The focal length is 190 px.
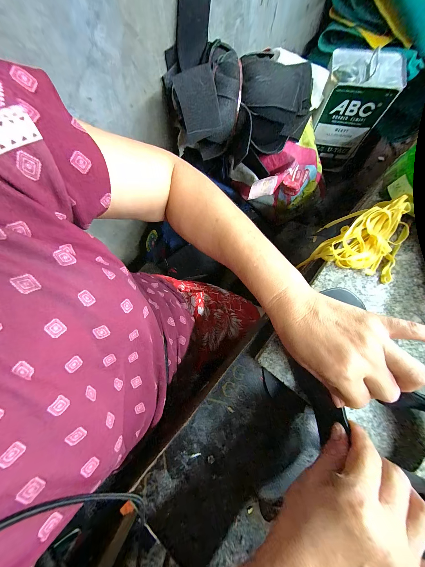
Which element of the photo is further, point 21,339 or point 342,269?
point 342,269

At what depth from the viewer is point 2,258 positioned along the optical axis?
124mm

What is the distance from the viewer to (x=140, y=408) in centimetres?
26.1

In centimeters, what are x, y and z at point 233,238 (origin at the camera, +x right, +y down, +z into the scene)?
(2.3, -4.9, 20.9)

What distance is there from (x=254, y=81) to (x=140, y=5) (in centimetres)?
20.5

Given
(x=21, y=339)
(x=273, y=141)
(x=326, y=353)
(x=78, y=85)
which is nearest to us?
(x=21, y=339)

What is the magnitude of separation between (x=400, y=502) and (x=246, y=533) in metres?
0.17

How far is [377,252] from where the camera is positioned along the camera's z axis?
0.26m

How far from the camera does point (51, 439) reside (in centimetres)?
15.1

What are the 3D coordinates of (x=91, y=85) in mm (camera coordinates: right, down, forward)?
(-204, -333, 325)

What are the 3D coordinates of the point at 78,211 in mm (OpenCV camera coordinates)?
(-114, -61, 164)

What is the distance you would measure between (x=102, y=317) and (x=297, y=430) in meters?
0.27

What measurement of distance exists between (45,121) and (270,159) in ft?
1.38

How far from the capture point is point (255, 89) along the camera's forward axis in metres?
0.36

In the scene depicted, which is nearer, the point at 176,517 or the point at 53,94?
the point at 53,94

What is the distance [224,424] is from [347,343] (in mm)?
188

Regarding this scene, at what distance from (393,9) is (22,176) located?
93.4 centimetres

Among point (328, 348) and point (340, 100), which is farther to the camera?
point (340, 100)

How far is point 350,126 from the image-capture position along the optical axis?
48.8 centimetres

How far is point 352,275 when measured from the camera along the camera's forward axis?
26.7 centimetres

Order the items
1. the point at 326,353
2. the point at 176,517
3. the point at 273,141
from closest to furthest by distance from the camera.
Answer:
1. the point at 326,353
2. the point at 176,517
3. the point at 273,141

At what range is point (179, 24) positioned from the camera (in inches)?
13.77

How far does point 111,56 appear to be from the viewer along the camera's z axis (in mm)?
311
